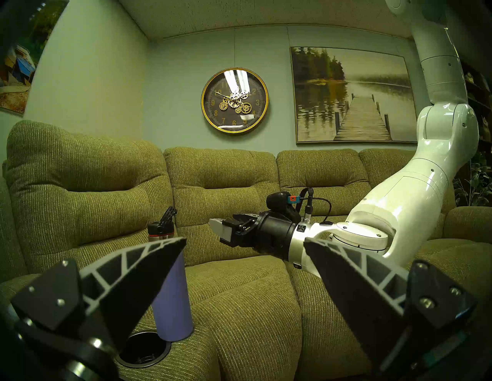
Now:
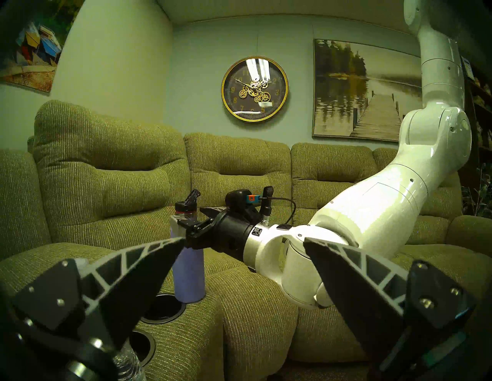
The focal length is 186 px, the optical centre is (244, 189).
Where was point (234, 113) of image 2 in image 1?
[215, 125]
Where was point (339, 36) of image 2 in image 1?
[316, 42]
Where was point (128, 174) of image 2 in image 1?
[103, 195]
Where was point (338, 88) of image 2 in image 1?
[318, 94]
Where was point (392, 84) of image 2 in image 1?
[372, 85]
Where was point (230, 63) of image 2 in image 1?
[208, 76]
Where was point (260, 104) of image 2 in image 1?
[241, 115]
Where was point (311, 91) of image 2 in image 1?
[291, 99]
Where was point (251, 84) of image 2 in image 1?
[231, 96]
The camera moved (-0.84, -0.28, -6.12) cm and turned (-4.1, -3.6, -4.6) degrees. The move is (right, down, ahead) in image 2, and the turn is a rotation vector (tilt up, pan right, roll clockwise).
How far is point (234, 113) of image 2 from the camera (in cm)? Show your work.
Match in image 1: (215, 125)
Lens distortion: small
With the camera's turn undone = (215, 125) rotated by (4.1, 3.6, 4.6) degrees = (232, 109)
Shift in y = 109 - 113 = -4 px, too small to triangulate
Depth by eye: about 165.3 cm
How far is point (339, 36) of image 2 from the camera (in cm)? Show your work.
Match in image 1: (316, 42)
Lens distortion: too large to triangulate
Depth by eye: about 145.1 cm
